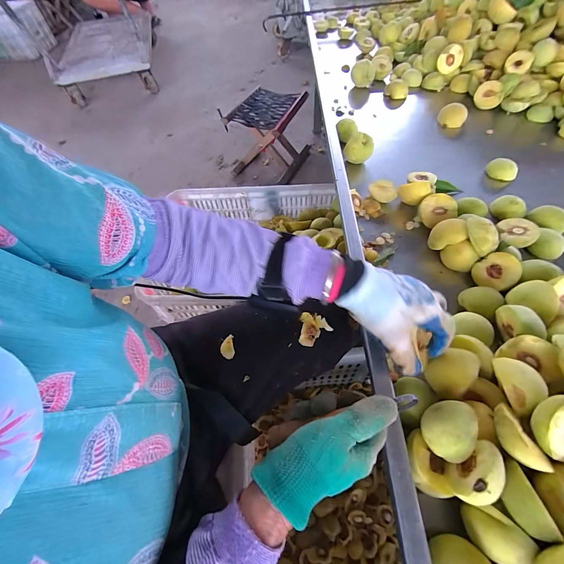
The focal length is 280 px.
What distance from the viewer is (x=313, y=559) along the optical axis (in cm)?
45.9

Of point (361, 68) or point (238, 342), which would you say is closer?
point (238, 342)

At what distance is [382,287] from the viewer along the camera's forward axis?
26.9cm

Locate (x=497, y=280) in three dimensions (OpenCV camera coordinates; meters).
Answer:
(0.304, -0.002, 0.396)

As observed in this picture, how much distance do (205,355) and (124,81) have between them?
6.307 feet

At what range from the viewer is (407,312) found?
26.8cm

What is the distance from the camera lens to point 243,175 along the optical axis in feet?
3.974

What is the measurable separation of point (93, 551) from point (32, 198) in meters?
0.223

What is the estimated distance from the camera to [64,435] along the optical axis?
177 mm

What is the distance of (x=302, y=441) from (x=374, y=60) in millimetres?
929

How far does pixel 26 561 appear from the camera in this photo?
0.148 meters

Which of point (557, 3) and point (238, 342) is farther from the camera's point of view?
point (557, 3)

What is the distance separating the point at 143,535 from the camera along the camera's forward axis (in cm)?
20.2

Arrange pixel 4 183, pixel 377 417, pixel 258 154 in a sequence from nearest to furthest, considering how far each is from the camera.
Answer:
pixel 4 183 < pixel 377 417 < pixel 258 154

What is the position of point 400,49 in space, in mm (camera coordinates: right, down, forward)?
(342, -670, 811)

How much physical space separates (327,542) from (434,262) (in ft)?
1.687

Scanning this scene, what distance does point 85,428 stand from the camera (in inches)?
7.39

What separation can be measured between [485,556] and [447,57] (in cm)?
93.5

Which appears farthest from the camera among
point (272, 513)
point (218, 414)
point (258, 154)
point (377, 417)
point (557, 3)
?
point (258, 154)

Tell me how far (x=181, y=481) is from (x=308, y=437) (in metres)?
0.171

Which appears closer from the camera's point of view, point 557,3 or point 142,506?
point 142,506

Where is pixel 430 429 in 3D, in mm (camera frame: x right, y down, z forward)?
(146, 145, 277)

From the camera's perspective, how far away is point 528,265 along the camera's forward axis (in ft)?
1.292
